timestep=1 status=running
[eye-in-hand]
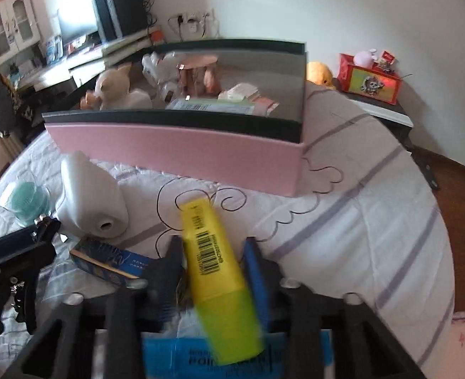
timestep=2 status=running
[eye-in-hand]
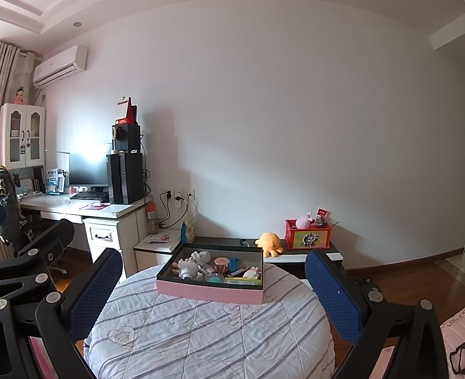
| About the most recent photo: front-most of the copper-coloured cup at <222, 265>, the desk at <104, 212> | the copper-coloured cup |
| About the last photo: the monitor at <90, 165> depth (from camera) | 158.7 cm |
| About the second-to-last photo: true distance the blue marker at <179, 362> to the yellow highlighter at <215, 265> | 5.1 cm |
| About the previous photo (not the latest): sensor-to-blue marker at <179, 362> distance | 7.4 cm |
